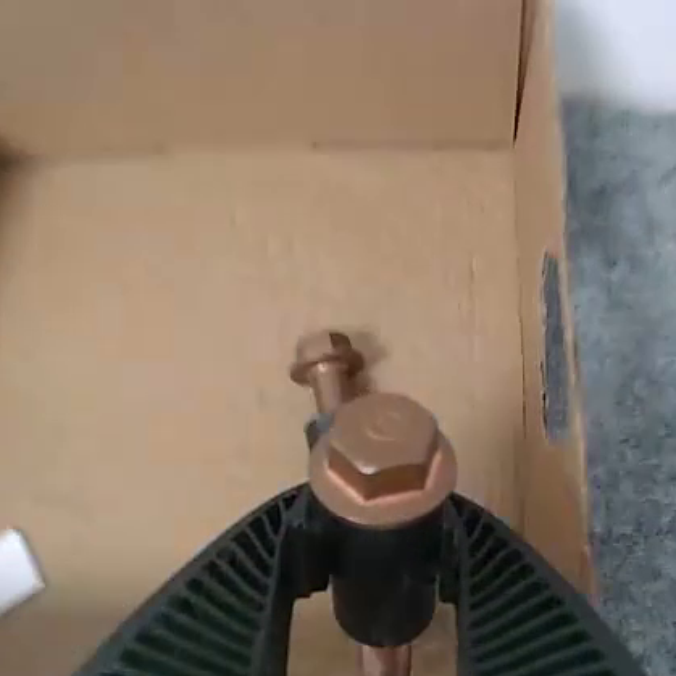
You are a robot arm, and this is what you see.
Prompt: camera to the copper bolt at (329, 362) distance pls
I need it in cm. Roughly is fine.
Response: 20 centimetres

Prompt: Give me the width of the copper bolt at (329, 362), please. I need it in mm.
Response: 17 millimetres

